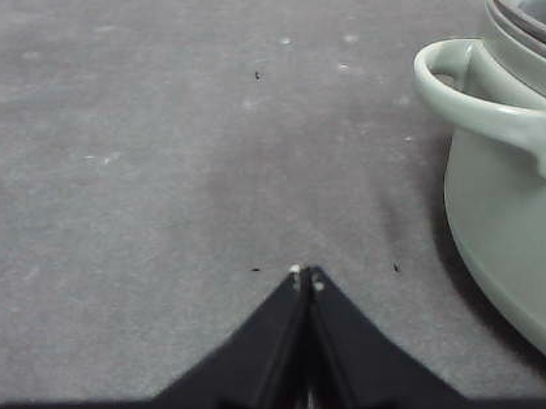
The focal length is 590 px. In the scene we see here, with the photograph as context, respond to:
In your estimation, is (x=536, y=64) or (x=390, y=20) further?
(x=390, y=20)

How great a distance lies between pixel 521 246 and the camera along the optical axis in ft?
0.751

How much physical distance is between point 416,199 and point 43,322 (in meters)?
0.213

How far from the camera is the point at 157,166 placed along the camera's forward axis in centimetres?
39.9

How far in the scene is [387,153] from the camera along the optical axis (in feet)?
1.305

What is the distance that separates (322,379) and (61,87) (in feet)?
1.513

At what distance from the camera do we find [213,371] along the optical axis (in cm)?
8.8

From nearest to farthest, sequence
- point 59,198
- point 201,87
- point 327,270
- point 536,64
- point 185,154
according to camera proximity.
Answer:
point 536,64, point 327,270, point 59,198, point 185,154, point 201,87

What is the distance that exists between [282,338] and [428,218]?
25.9cm

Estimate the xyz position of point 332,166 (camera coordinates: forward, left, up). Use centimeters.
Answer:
(38.9, -4.0, 2.5)

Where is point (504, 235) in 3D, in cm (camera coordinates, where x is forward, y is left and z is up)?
(23.7, -9.4, -1.3)

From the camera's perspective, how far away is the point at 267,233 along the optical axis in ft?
1.110

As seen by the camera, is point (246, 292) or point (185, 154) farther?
point (185, 154)

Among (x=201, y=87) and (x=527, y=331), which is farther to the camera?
(x=201, y=87)

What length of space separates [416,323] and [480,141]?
0.092 metres

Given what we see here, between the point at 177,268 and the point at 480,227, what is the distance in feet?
0.512

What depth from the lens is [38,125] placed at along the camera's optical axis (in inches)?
17.86

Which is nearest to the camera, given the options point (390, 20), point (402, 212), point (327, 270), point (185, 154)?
point (327, 270)

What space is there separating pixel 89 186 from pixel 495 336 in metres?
0.256

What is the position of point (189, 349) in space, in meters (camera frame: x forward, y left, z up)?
(0.275, 0.037, -0.065)

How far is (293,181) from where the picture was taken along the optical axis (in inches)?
14.87

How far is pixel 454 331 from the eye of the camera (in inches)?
10.78

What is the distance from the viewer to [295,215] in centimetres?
35.0
